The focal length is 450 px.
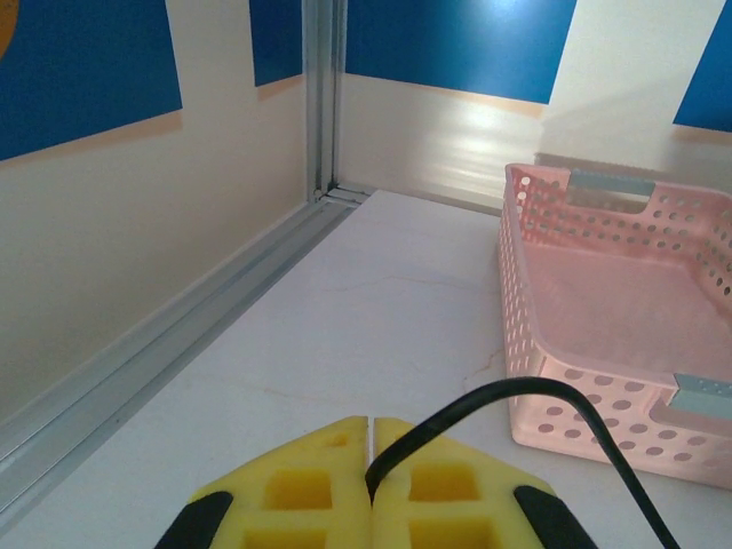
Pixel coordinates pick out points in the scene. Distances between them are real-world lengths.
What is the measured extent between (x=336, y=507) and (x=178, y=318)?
1.142 ft

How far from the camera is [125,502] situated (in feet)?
0.75

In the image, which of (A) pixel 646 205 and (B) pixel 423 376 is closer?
(B) pixel 423 376

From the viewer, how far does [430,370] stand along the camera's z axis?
32.0 centimetres

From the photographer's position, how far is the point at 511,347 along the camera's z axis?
30.4 cm

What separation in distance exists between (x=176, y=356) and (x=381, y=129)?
0.39m

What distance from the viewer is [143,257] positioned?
388mm

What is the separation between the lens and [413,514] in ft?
0.20

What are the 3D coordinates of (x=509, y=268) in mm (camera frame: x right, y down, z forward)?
(112, -4, 353)

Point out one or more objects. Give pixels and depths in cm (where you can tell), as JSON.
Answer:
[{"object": "pink basket", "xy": [618, 320], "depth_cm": 37.6}, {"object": "black cable", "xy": [488, 394]}]

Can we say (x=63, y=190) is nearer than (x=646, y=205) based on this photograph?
Yes

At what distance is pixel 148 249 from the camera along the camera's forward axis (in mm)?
389

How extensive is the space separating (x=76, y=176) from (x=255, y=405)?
7.92 inches

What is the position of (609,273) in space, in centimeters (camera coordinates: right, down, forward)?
(23.7, 0.0, 43.7)

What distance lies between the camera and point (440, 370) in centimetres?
32.1

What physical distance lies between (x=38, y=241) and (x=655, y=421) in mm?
386

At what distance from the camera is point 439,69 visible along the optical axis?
20.49 inches

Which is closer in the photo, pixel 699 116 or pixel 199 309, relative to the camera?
pixel 199 309
